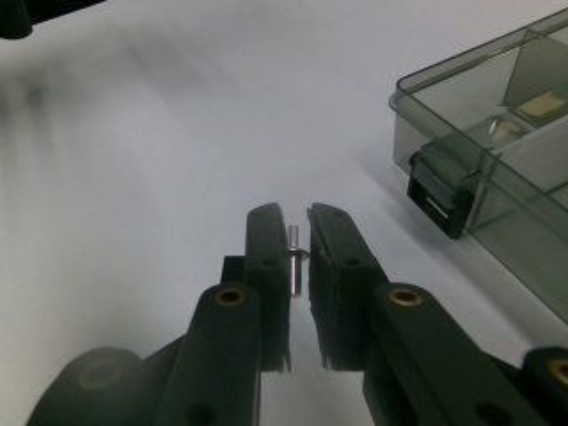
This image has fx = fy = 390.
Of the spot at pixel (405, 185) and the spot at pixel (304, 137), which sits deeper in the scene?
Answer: the spot at pixel (304, 137)
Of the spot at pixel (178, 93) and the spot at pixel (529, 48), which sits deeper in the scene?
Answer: the spot at pixel (178, 93)
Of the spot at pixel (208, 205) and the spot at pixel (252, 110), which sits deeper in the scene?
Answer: the spot at pixel (252, 110)
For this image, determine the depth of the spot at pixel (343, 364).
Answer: 7.9 centimeters
